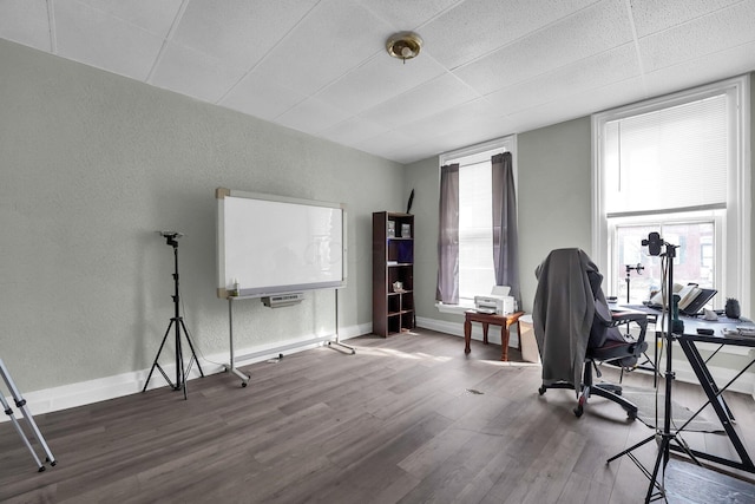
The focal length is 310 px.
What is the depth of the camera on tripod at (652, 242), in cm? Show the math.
Edges: (652, 231), (652, 256)
True size ≈ 12.9 cm
Size in pixels = 256 - 231 = 25 px
Depth = focal length * true size / size in pixels = 310 * 12.9 / 25 = 160.0 cm
